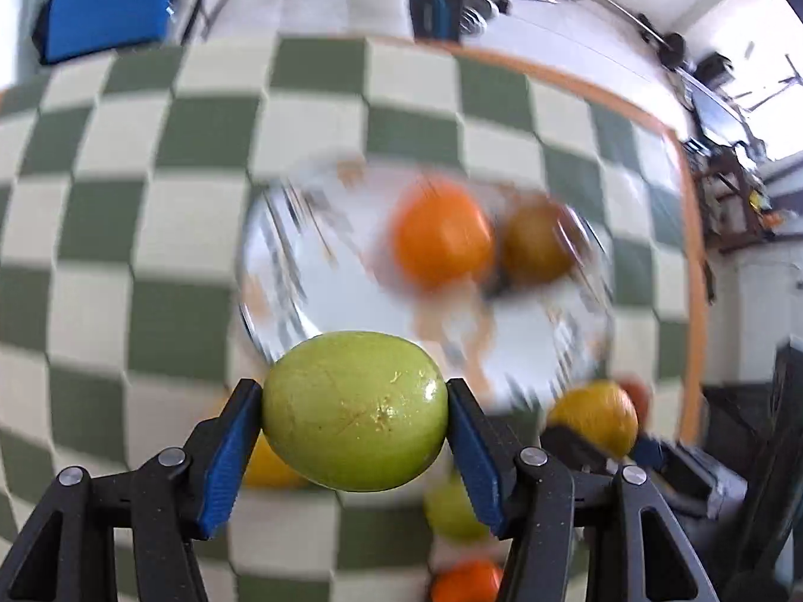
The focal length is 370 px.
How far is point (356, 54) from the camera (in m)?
0.27
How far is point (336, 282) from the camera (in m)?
0.24
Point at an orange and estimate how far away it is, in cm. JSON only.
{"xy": [440, 237], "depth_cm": 20.1}
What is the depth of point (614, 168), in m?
0.29
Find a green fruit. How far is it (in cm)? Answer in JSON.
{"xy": [354, 405], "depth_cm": 9.1}
